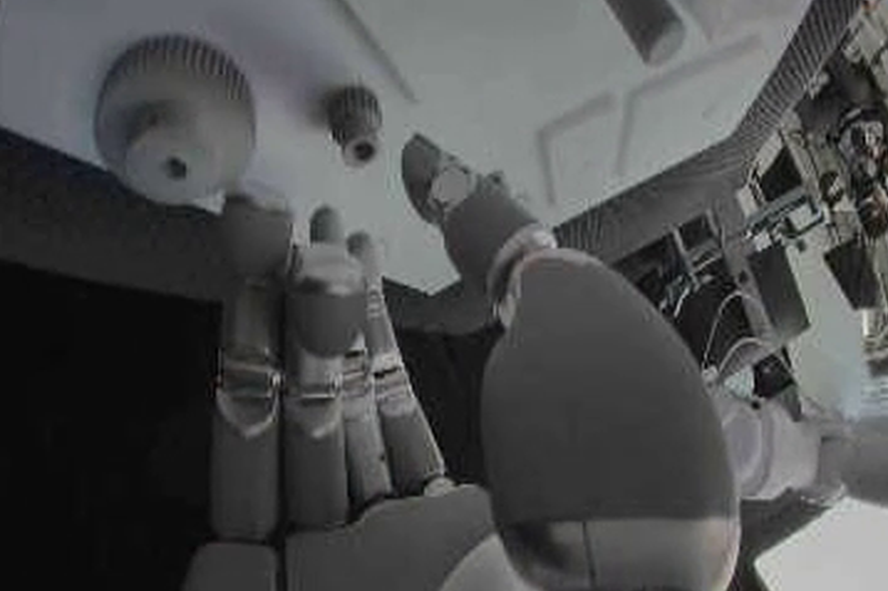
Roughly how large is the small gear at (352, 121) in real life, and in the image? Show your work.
Real size ≈ 2.7 cm
Opposite edges: (352, 85), (352, 165)
Size in the image = 165 − 85 = 80 px
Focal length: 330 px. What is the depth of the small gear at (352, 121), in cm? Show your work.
Distance from the camera = focal length × real size / size in the image = 330 × 2.7 / 80 = 11.1 cm
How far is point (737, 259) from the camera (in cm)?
91.2
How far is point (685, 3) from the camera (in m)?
0.118
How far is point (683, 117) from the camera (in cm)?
21.0
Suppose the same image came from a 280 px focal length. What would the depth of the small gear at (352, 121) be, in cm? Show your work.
Distance from the camera = focal length × real size / size in the image = 280 × 2.7 / 80 = 9.4 cm
